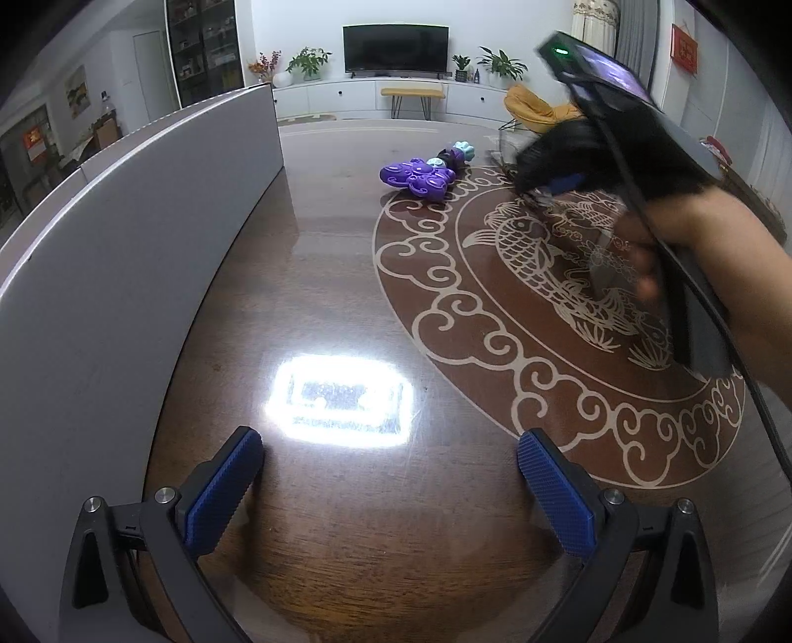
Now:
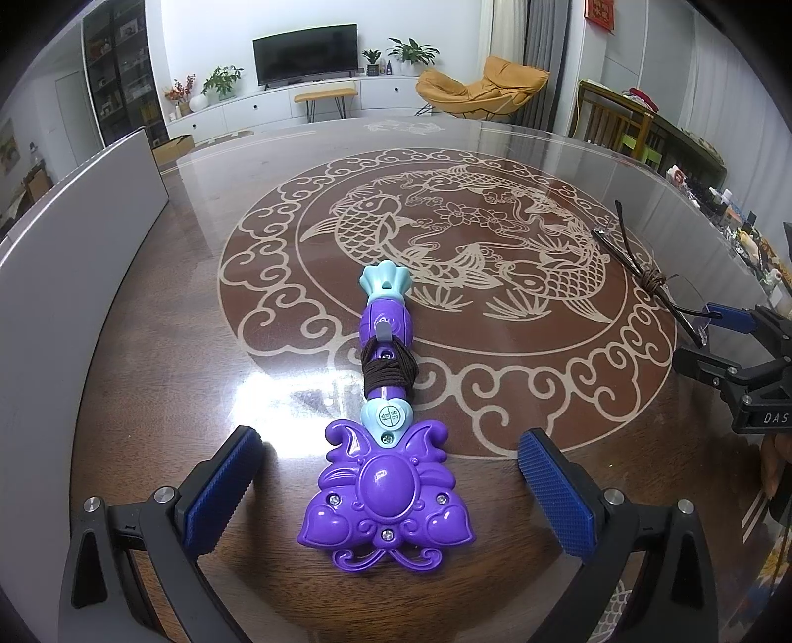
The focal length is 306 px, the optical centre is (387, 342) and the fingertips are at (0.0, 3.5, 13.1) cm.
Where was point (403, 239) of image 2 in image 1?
[559, 269]
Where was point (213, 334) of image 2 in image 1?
[381, 326]
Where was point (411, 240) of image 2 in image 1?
[566, 272]
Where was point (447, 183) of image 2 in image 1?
[581, 219]
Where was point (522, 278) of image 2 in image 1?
[651, 330]
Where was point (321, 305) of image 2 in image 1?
[500, 321]
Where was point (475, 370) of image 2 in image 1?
[625, 409]
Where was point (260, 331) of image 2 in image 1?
[439, 335]
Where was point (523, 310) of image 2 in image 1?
[653, 360]
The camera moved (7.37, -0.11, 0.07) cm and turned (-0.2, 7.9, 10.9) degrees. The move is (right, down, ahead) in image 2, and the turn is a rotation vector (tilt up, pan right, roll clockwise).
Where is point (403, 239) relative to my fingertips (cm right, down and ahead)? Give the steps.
Match in image 1: (559, 269)
Lens distortion: too large to triangulate
Depth by eye ≈ 20.4 cm
Right of the camera ≈ 1.1 cm
Down from the camera ≈ -7.2 cm
From the fingertips = (right, down, depth) − fingertips = (1.1, -7.2, 20.4) − (0.0, 3.5, 13.1) = (1.1, -10.7, 7.3) cm
Is that point where the fingertips would close? no
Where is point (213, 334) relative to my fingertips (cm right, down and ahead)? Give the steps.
Match in image 1: (381, 326)
Lens distortion: too large to triangulate
Depth by eye ≈ 15.6 cm
Right of the camera ≈ -10.1 cm
Down from the camera ≈ -0.5 cm
From the fingertips = (right, down, depth) − fingertips = (-10.1, -0.5, 15.6) − (0.0, 3.5, 13.1) = (-10.1, -4.0, 2.5) cm
Is that point where the fingertips would close? no
